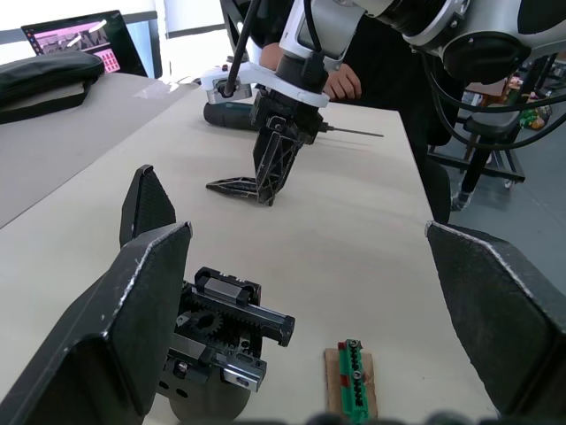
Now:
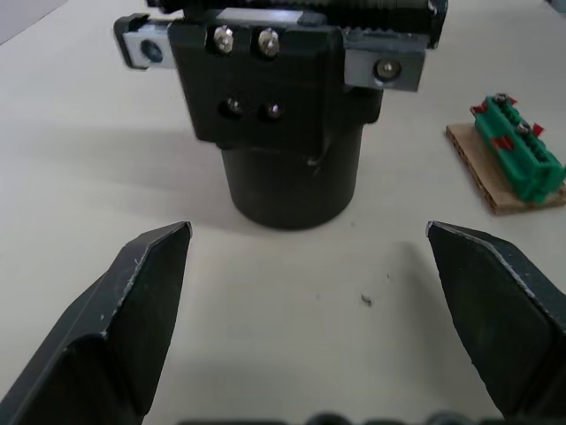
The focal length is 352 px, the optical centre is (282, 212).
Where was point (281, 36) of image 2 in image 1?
[188, 367]
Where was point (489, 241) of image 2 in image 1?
on the gripper
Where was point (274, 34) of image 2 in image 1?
[185, 364]
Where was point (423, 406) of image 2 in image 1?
out of view
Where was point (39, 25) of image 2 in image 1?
[66, 179]
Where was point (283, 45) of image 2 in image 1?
[188, 373]
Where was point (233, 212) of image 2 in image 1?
[167, 407]
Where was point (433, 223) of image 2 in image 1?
out of view
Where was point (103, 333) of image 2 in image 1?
on the gripper
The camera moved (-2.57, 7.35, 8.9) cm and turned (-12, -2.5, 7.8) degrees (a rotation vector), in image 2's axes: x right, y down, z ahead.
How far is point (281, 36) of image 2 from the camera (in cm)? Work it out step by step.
Same point in image 1: (188, 367)
Lens distortion: small
Without the rotation = (188, 367) rotated by (12, 2.5, -7.8) degrees = (225, 294)
Parallax in y = 294 − 36 = 258 px
Pixels from centre = 294 − 212 = 82 px
Depth = (focal length × move down − pixels from centre × move ahead) / parallax = (352 × 7.35 − 82 × 8.9) / 258 = (2587.2 − 729.8) / 258 = 1857.4 / 258 = 7.2 cm
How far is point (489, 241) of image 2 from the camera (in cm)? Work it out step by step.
Same point in image 1: it moves with the camera, so can't triangulate
Depth by eye ≈ 7.5 cm
